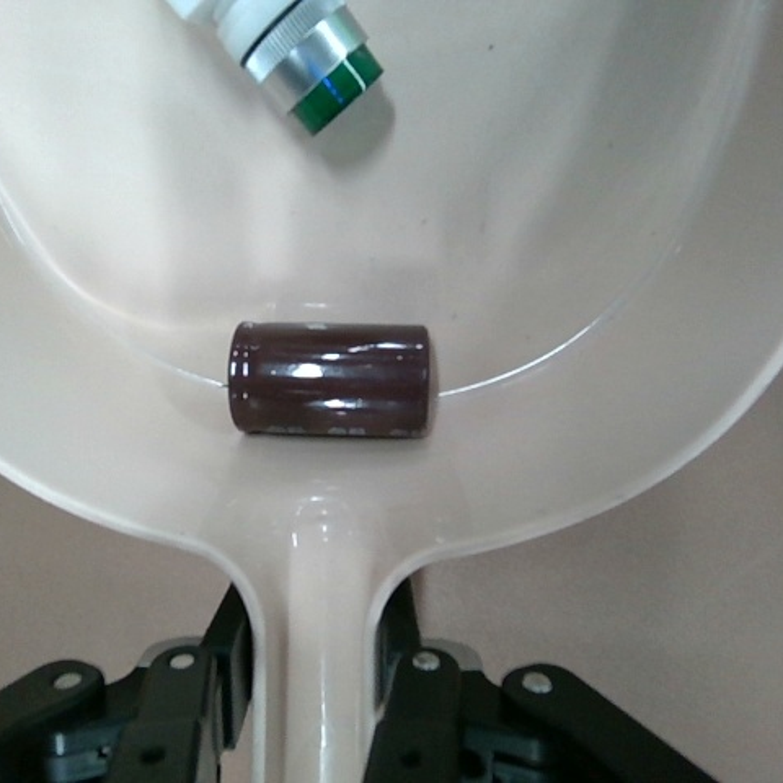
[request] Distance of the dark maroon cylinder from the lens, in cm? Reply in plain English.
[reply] Looks like 15.9cm.
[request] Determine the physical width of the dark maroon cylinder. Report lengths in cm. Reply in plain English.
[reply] Close to 2.8cm.
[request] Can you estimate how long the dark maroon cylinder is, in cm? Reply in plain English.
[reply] Around 5.1cm long.
